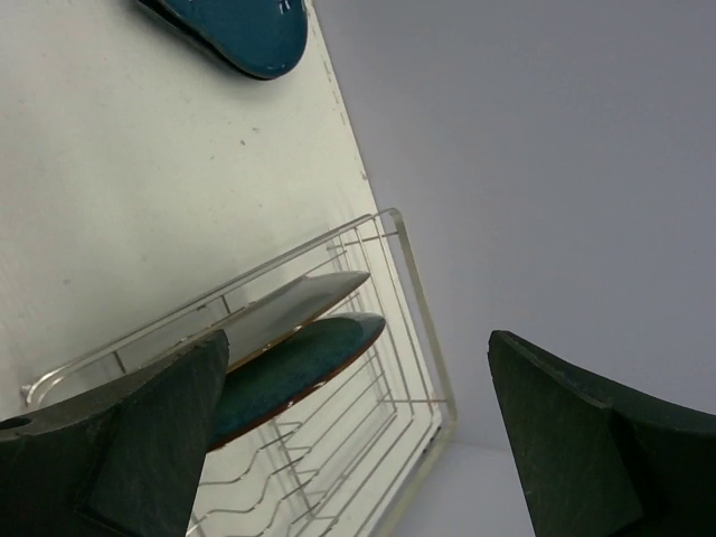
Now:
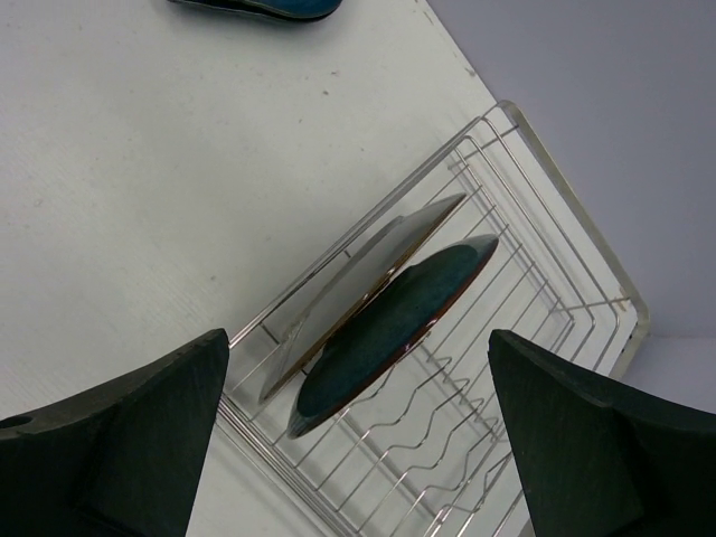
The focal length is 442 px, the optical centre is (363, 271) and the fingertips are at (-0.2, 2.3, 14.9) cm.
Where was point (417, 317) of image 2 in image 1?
[319, 368]
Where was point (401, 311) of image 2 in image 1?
[300, 361]
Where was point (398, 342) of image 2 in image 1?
[298, 388]
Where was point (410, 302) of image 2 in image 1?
[309, 354]
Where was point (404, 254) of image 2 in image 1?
[322, 309]
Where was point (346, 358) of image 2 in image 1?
[234, 396]
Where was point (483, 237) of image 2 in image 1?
[369, 316]
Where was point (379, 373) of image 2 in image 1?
[273, 414]
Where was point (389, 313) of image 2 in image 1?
[290, 360]
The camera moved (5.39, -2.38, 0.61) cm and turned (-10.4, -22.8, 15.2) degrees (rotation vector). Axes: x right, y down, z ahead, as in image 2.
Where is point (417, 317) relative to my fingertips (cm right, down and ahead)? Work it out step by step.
Match in image 1: (319, 368)
Lens distortion: small
Without the rotation = (319, 368) rotated by (10.4, 22.8, -15.2) degrees = (514, 273)
Parallax in x = 514 - 417 = 97 px
Pixels from centre = 514 - 363 = 151 px
Depth = (focal length * move right - pixels from centre * move ahead) / parallax = (442 * 5.39 - 151 * 0.61) / 97 = (2382.38 - 92.11) / 97 = 2290.27 / 97 = 23.6 cm
Right of the camera = (x - centre x) * depth / focal length = (417 - 363) * 23.6 / 442 = 2.9 cm
Down from the camera = (y - centre y) * depth / focal length = (317 - 271) * 23.6 / 442 = 2.5 cm
From the fingertips = (right, down, depth) - fingertips = (2.9, 2.5, 23.6) - (-0.2, 2.3, 14.9) = (3.1, 0.2, 8.7) cm
Would the fingertips close on that exact spot? no
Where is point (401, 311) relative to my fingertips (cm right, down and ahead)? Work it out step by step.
Match in image 1: (300, 361)
Lens distortion: small
Without the rotation = (300, 361) rotated by (10.4, 22.8, -15.2) degrees = (492, 271)
Parallax in x = 492 - 401 = 91 px
Pixels from centre = 492 - 363 = 129 px
Depth = (focal length * move right - pixels from centre * move ahead) / parallax = (442 * 5.39 - 129 * 0.61) / 91 = (2382.38 - 78.69) / 91 = 2303.69 / 91 = 25.3 cm
Right of the camera = (x - centre x) * depth / focal length = (401 - 363) * 25.3 / 442 = 2.2 cm
Down from the camera = (y - centre y) * depth / focal length = (311 - 271) * 25.3 / 442 = 2.3 cm
From the fingertips = (right, down, depth) - fingertips = (2.2, 2.3, 25.3) - (-0.2, 2.3, 14.9) = (2.4, 0.0, 10.4) cm
Would the fingertips close on that exact spot? no
